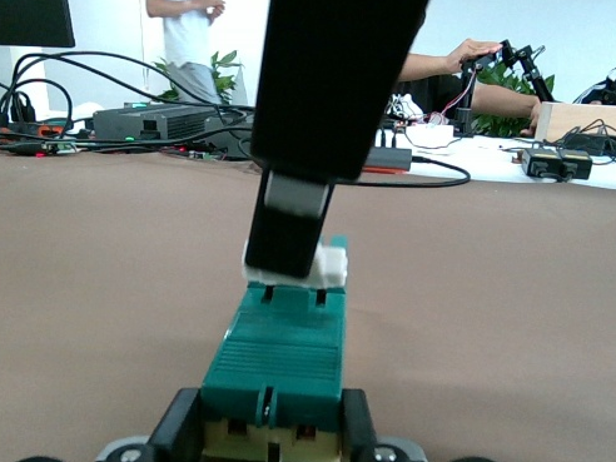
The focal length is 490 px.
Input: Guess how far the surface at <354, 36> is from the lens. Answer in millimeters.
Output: ~124 millimeters
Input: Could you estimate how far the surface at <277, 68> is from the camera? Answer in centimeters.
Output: ~13.0 centimeters
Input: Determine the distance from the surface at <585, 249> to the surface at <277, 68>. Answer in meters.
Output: ~0.343 meters
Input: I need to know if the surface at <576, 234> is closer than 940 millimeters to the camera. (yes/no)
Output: Yes
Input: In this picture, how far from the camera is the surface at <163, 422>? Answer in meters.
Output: ~0.134 meters
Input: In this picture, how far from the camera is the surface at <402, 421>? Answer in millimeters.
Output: ~177 millimeters
